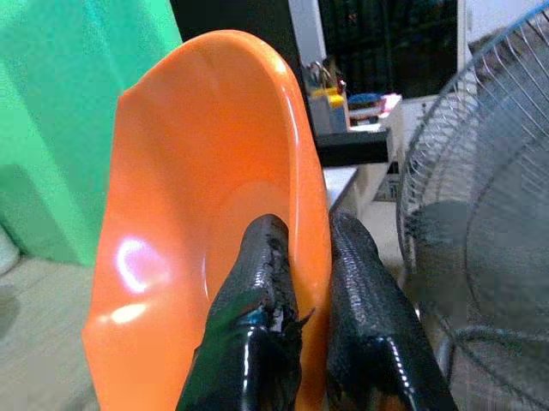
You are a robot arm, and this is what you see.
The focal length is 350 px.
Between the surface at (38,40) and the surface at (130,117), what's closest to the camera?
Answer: the surface at (130,117)
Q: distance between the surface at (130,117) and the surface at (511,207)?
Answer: 13 inches
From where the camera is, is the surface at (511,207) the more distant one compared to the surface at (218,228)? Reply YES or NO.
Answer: YES
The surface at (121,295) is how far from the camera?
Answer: 8 inches
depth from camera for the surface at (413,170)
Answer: 15 inches
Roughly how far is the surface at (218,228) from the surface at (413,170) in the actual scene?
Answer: 11 inches
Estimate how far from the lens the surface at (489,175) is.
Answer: 13 inches
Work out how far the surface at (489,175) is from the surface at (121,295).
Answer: 13 inches
